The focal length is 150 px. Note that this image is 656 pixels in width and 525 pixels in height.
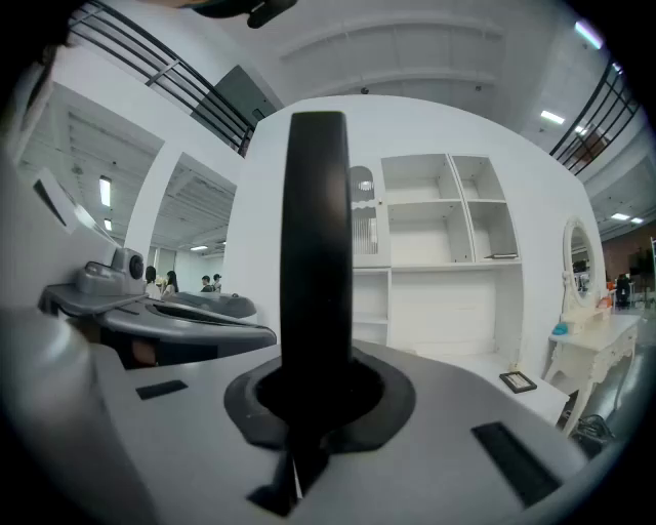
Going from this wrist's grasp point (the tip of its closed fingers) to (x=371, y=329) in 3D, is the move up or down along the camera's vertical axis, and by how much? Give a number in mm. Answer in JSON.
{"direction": "down", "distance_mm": 379}

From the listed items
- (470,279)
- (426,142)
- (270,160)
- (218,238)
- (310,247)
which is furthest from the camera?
(218,238)

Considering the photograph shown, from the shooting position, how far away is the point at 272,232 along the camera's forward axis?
4.309ft

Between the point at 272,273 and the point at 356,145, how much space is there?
1.294m

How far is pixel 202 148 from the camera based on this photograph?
1148mm

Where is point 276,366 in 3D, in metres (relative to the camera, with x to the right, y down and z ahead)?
(-0.025, 0.051, 0.064)

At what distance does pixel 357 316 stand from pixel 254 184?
66.81 inches

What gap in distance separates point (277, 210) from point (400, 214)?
40.86 inches

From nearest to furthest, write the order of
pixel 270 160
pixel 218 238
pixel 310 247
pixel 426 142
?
1. pixel 310 247
2. pixel 426 142
3. pixel 270 160
4. pixel 218 238

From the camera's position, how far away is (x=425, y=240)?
87.3cm

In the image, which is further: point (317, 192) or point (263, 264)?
point (263, 264)

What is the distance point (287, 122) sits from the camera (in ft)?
5.372

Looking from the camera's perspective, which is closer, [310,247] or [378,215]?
[310,247]

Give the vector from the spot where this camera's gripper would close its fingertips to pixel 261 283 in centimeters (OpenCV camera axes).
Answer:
(-56.0, 14.6, 114.8)

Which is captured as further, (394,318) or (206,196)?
(206,196)

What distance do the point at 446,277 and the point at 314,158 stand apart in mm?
1034

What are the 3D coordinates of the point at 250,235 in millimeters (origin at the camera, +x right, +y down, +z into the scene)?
(-756, -243, 1405)

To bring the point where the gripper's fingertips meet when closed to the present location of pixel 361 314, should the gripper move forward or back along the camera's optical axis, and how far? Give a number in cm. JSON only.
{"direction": "forward", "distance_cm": 75.2}

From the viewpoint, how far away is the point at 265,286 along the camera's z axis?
123.4 cm

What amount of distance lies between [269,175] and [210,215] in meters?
1.654

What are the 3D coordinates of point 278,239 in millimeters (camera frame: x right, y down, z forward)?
(-426, -178, 1276)

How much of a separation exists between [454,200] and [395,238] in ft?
1.364

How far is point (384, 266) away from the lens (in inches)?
27.17

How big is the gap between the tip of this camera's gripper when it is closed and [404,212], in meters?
0.888

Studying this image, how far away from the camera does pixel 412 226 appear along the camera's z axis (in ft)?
2.997

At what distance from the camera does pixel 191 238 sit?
10.511ft

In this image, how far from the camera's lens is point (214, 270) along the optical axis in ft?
12.811
